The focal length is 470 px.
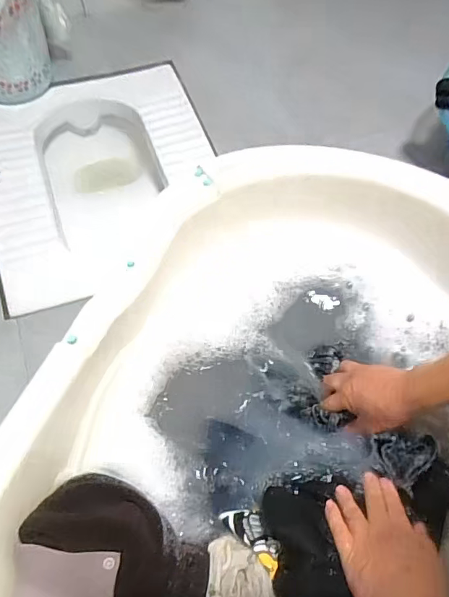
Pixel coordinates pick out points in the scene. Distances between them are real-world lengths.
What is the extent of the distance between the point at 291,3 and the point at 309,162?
0.938 metres

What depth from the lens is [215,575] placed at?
1.366ft

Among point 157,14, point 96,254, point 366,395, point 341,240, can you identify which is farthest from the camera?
point 157,14

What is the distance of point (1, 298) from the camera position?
2.736ft

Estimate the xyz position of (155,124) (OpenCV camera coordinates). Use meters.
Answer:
(-0.132, -0.340, 1.059)

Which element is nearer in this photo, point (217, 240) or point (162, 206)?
point (217, 240)

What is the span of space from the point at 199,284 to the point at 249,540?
320 millimetres

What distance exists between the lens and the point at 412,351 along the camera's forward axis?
1.937 feet

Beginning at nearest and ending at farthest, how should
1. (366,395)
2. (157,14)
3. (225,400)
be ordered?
(366,395) → (225,400) → (157,14)

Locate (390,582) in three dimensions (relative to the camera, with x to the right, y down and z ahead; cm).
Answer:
(14.3, 24.6, 35.4)

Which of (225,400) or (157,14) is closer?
(225,400)

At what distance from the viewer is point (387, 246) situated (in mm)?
633

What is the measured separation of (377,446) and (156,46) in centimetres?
121.7

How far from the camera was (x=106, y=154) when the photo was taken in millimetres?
1224

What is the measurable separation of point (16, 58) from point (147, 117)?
0.848 ft

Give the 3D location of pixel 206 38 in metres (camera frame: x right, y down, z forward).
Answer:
(-0.032, -0.654, 1.374)

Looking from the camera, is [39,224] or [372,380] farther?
[39,224]

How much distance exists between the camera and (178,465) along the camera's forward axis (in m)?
0.509

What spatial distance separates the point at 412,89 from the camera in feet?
5.089

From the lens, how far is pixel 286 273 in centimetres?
65.4

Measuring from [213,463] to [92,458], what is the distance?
131 mm

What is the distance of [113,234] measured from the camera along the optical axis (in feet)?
2.955

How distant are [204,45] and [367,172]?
92.6cm
